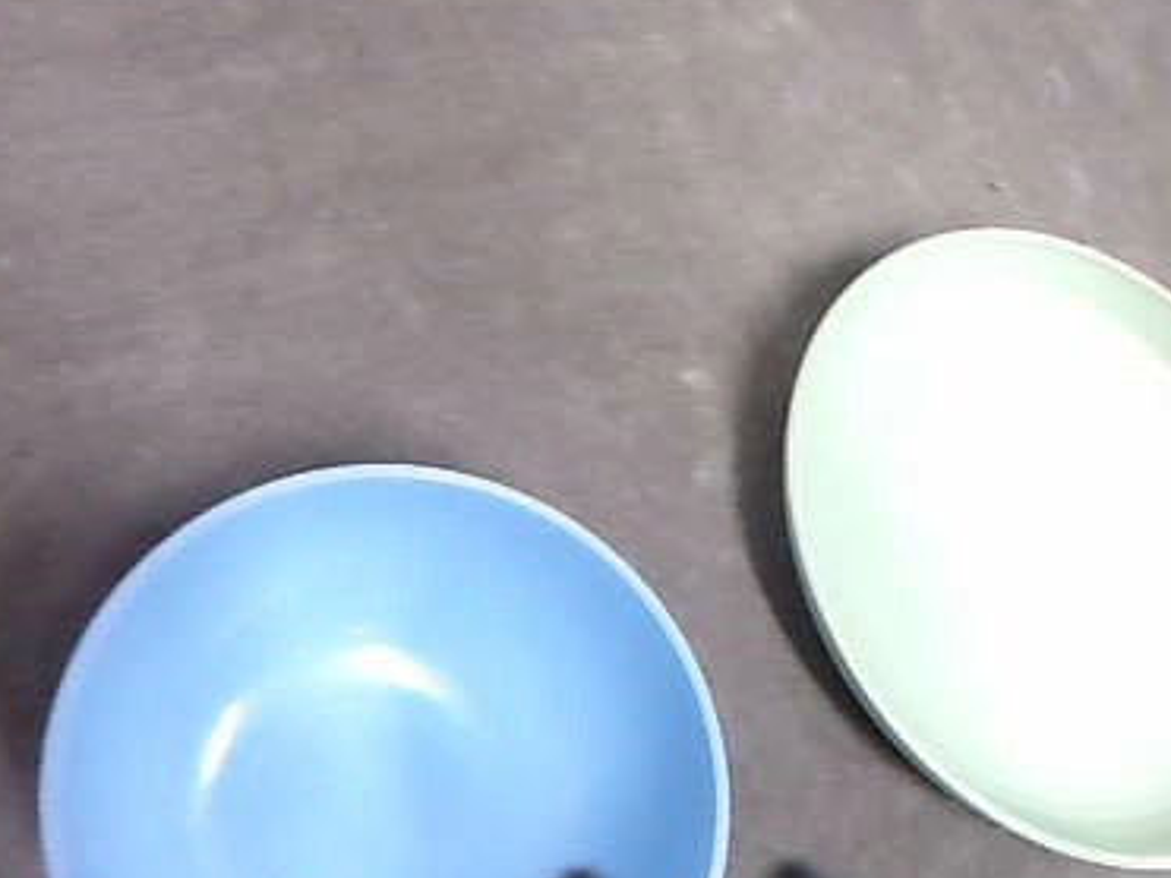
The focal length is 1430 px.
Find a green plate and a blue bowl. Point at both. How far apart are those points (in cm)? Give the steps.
Green plate: pixel (1068, 544), depth ≈ 44.7 cm
Blue bowl: pixel (374, 702), depth ≈ 33.9 cm
Difference across the image ≈ 19.7 cm
Depth difference = 44.7 - 33.9 = 10.8 cm
Distance = √(difference across the image² + depth difference²) = √(19.7² + 10.8²) = 22.5 cm
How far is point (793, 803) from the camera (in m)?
0.380
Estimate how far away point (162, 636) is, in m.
0.298
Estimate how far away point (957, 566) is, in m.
0.426
